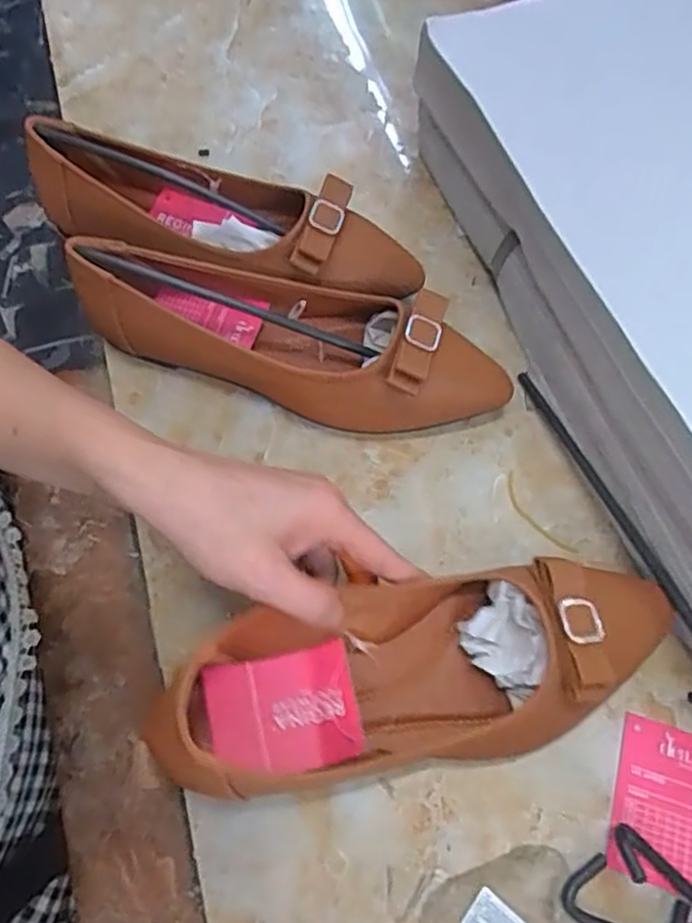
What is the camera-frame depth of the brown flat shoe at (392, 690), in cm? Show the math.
Edge pixels: (147, 717), (671, 630)
Real span across the line of sight ~ 25.4 cm
Span in pixels = sqrt((671 - 147)**2 + (717 - 630)**2) = 531 px
Focal length ~ 700 px
Distance = focal length * real span / span in pixels = 700 * 25.4 / 531 = 33.5 cm
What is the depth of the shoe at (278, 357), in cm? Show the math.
Edge pixels: (86, 312), (512, 380)
Real span across the line of sight ~ 25.9 cm
Span in pixels = sqrt((512 - 86)**2 + (380 - 312)**2) = 431 px
Distance = focal length * real span / span in pixels = 700 * 25.9 / 431 = 42.1 cm
